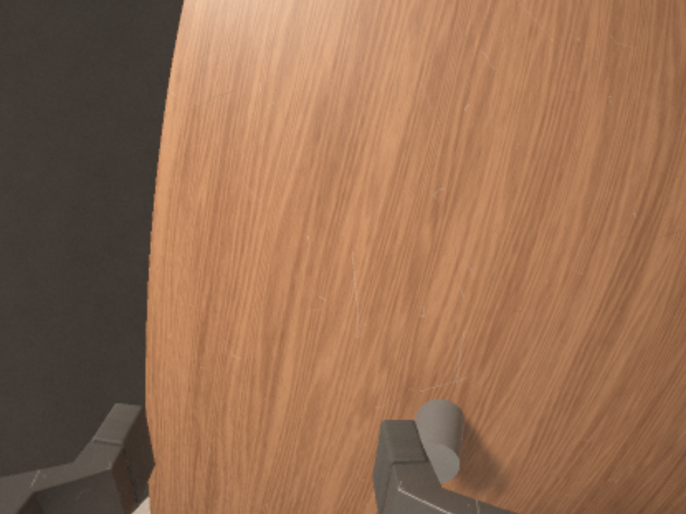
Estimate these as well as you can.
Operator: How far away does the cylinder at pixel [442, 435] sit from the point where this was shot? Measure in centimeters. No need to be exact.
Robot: 24 cm.
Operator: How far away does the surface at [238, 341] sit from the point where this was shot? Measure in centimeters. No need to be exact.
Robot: 31 cm.
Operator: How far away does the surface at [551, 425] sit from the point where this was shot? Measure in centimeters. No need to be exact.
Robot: 26 cm.
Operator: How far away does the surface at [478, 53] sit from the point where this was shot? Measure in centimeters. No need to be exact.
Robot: 22 cm.
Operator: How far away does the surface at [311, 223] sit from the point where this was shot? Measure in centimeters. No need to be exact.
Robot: 27 cm.
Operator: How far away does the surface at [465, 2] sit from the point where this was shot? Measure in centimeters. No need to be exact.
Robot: 21 cm.
